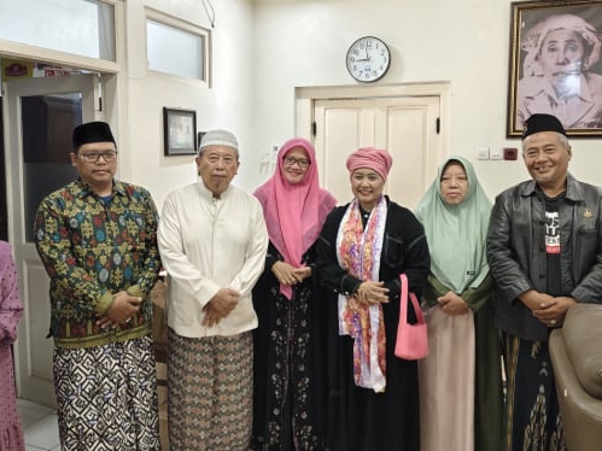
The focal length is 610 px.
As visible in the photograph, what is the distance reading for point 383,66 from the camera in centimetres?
470

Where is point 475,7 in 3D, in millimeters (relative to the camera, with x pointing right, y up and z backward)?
(1273, 1584, -4406)

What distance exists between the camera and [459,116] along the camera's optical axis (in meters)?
4.52

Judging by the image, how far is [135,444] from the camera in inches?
92.1

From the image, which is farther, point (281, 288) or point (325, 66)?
point (325, 66)

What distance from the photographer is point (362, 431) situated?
2.49m

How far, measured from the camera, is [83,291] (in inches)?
84.2

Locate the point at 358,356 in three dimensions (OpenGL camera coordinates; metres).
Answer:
(0.23, -0.52, -2.42)

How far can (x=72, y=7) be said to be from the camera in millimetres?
3323

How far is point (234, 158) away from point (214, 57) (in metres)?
2.36

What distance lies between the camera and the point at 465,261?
240 centimetres

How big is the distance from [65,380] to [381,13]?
362 cm

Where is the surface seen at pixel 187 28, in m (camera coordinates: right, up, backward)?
(-0.79, 1.38, -4.27)

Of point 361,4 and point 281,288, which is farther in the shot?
point 361,4

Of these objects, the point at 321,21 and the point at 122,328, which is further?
the point at 321,21

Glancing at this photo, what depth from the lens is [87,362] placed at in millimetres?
2228

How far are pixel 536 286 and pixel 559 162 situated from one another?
0.46m

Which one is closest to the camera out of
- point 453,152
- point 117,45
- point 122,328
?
point 122,328

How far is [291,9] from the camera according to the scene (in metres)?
4.98

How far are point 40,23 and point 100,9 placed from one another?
502 mm

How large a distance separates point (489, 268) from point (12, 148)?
8.67ft

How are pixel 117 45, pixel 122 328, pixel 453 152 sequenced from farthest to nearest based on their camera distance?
1. pixel 453 152
2. pixel 117 45
3. pixel 122 328

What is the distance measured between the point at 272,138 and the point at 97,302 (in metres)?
3.19
